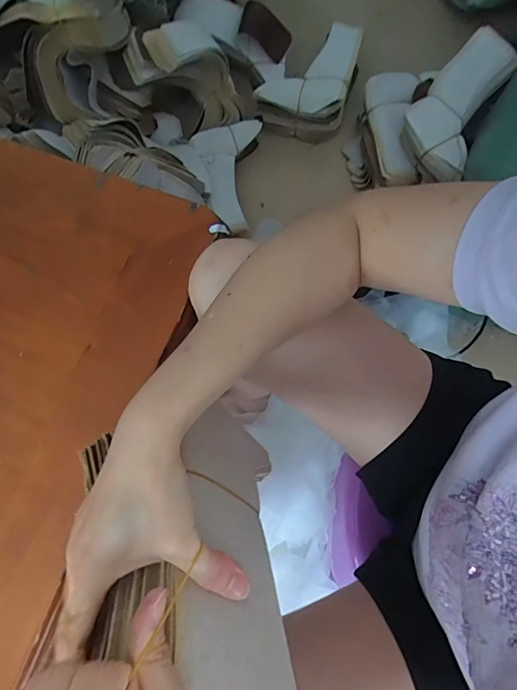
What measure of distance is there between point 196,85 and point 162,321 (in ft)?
2.461

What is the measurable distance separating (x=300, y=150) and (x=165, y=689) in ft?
3.350

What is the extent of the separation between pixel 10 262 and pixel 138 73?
0.605 m

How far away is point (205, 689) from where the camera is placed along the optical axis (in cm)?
20.2

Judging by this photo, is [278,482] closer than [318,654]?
No

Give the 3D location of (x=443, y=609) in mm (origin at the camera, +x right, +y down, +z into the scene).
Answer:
(157, 225, 363)

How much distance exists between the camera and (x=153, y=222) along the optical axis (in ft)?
1.549

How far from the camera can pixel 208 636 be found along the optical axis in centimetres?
21.9

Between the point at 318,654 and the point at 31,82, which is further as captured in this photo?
the point at 31,82

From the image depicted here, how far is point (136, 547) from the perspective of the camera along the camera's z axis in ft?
0.740

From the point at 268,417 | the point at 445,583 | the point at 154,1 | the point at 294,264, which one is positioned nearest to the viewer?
the point at 294,264

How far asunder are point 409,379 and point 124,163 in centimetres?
59.3

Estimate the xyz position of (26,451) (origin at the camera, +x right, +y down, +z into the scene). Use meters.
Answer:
(-0.228, 0.105, 0.421)

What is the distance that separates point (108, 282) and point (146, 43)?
2.113 feet

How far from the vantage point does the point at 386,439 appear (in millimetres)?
440

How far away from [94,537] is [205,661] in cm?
8.2

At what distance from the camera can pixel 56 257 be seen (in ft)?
1.526

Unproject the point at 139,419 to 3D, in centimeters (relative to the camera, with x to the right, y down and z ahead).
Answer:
(-6.8, 4.3, 24.5)

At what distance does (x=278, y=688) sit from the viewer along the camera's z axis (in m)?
0.221

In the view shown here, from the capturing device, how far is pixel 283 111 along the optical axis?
947mm

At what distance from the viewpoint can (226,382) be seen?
10.68 inches

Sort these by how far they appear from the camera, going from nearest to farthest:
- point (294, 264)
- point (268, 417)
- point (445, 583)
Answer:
point (294, 264)
point (445, 583)
point (268, 417)

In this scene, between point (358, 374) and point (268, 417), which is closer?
point (358, 374)
